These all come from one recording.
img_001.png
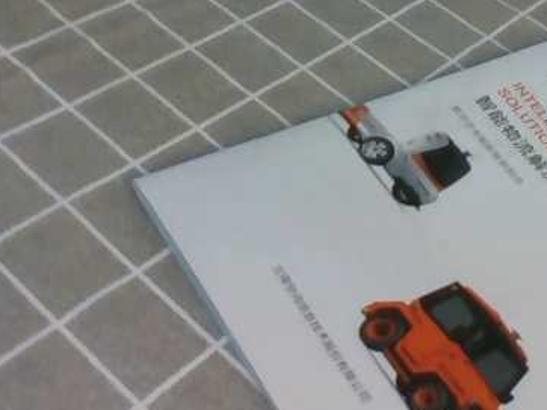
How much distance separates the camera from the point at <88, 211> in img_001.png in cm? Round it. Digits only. 40
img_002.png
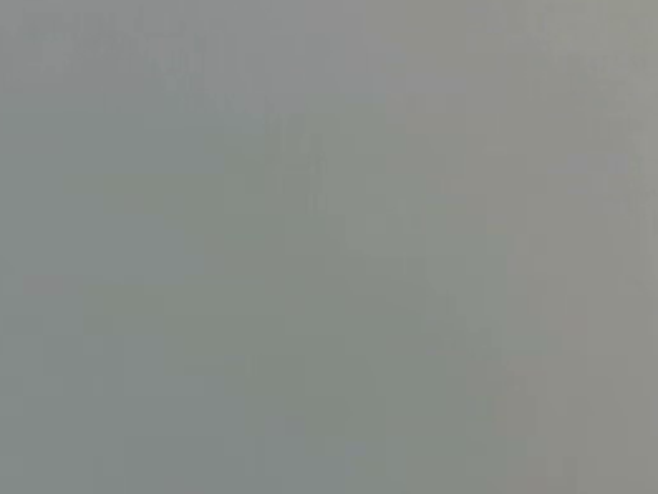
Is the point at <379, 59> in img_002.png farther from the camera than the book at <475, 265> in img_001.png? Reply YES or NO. YES
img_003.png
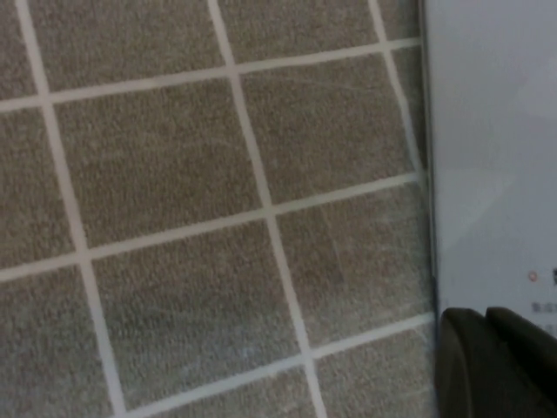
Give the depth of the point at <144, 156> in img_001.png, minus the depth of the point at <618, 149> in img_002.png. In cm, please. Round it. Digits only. -18
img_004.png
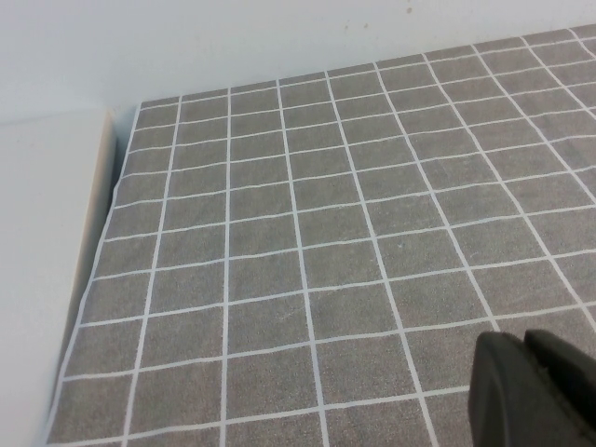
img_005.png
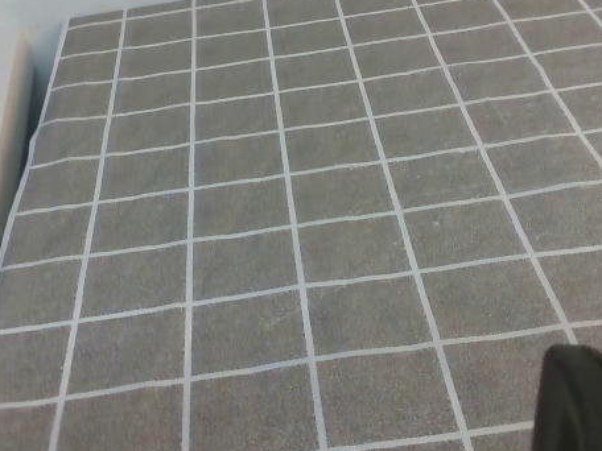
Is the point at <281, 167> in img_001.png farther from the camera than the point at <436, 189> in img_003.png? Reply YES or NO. YES
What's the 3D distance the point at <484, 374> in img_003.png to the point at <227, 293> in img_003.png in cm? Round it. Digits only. 9
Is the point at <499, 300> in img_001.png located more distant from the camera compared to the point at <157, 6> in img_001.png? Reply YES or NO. NO
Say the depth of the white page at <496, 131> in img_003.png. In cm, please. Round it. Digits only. 19
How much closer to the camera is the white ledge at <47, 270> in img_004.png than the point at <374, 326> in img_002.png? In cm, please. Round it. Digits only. 23
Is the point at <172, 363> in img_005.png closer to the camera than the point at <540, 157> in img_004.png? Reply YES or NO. YES
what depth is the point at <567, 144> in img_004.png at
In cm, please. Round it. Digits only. 43
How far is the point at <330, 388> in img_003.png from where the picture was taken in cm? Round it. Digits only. 16
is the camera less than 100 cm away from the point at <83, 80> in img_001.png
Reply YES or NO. YES
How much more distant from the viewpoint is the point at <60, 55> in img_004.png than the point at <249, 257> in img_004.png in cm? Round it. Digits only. 16
